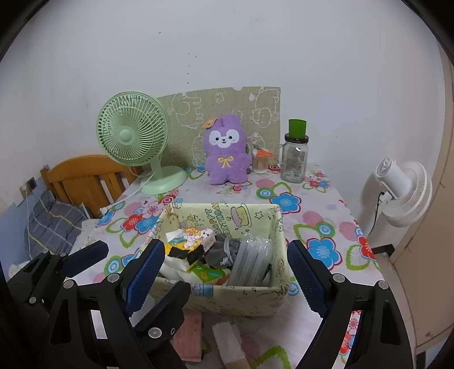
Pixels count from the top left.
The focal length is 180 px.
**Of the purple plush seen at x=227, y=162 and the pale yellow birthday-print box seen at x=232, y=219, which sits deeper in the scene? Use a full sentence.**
Between the purple plush seen at x=227, y=162 and the pale yellow birthday-print box seen at x=232, y=219, the one lying at greater depth is the purple plush.

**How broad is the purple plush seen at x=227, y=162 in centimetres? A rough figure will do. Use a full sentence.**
The true width of the purple plush seen at x=227, y=162 is 12 cm.

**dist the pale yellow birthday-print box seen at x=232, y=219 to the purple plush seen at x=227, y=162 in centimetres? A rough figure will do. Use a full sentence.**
As the crow flies, the pale yellow birthday-print box seen at x=232, y=219 to the purple plush seen at x=227, y=162 is 24 cm.

